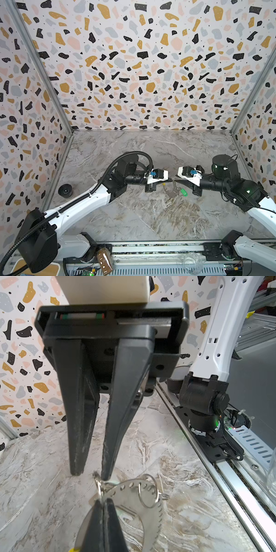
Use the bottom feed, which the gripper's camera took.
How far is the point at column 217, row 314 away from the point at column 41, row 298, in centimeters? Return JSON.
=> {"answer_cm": 49.4}
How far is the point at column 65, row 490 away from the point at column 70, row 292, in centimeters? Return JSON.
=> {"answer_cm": 44.0}
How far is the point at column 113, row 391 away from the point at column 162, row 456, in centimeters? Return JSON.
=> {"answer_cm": 36.4}
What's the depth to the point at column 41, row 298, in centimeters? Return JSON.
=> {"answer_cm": 45.0}
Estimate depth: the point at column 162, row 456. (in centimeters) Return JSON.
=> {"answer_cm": 42.6}
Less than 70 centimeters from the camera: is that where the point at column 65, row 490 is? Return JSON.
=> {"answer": true}
